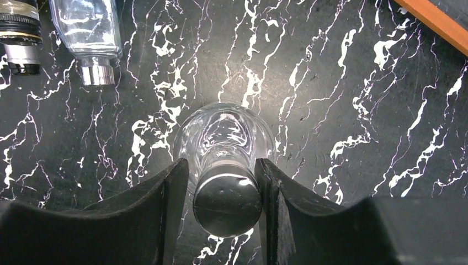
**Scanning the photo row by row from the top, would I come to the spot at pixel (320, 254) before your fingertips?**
no

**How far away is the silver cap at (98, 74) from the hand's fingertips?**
20.7 cm

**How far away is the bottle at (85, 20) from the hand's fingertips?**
22.2 cm

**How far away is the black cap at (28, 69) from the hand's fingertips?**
27.4 cm

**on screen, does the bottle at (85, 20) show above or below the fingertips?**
above

